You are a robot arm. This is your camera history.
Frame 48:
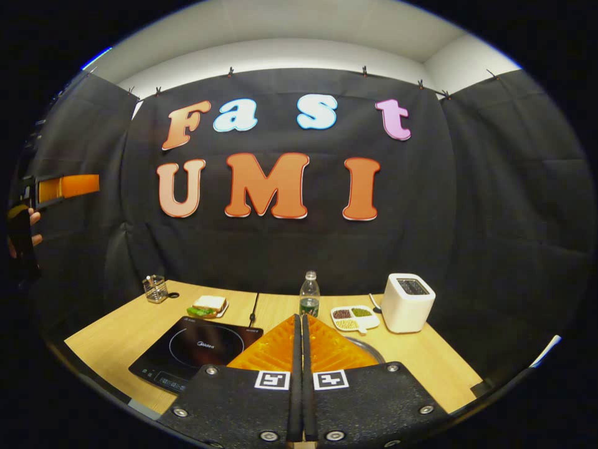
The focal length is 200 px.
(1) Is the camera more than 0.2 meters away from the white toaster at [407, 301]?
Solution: Yes
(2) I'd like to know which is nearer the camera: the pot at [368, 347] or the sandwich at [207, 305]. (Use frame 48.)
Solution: The pot
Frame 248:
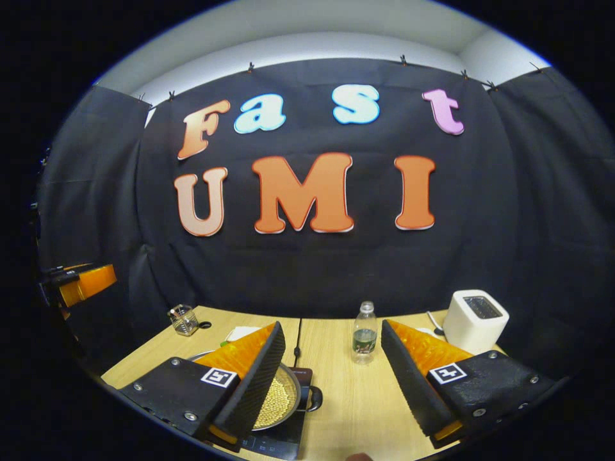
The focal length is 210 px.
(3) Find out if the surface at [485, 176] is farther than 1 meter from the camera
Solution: No
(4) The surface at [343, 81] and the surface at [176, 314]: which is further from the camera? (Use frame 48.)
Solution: The surface at [343, 81]
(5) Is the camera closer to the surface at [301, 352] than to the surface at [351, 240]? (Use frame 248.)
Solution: Yes
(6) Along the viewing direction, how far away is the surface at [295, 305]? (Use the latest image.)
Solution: 0.774 meters
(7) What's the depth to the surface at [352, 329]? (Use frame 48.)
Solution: 0.522 meters
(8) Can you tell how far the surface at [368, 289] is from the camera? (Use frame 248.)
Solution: 0.738 meters
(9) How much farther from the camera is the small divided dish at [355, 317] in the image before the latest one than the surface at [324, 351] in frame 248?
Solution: 0.090 meters
